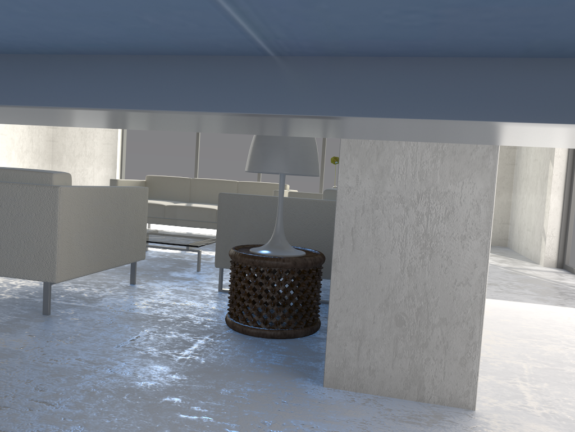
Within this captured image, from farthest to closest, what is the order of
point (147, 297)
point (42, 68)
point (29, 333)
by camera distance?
point (147, 297)
point (29, 333)
point (42, 68)

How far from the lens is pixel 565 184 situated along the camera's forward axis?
4859mm

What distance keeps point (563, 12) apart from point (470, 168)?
4.60 ft

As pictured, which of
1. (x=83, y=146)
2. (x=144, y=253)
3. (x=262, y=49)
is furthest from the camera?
(x=83, y=146)

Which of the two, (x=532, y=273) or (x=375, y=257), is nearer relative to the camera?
(x=375, y=257)

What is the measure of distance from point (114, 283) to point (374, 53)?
2.98 meters

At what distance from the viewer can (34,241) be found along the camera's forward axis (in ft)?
7.40

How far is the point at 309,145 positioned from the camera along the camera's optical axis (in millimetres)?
2205

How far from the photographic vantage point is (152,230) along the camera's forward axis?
4247 millimetres

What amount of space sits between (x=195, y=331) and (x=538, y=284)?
295cm

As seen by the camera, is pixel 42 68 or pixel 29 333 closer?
pixel 42 68

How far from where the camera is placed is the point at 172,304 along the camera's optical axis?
8.56 ft

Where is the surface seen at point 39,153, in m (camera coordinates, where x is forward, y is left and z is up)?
(7.88, 3.92, 0.98)

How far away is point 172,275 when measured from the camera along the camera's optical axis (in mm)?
3352

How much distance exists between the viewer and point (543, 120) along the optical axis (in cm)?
27

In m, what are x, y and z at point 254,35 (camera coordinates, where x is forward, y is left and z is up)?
(0.27, 0.02, 0.10)

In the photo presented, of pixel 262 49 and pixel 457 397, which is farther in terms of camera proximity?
pixel 457 397

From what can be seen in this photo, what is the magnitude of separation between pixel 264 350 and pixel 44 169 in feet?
23.7

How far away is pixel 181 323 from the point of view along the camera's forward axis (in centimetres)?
229

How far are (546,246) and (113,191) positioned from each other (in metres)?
4.21

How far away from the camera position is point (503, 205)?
6640 mm

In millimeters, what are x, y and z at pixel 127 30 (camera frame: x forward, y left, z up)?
(270, 87, 101)

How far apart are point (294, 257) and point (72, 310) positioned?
111cm
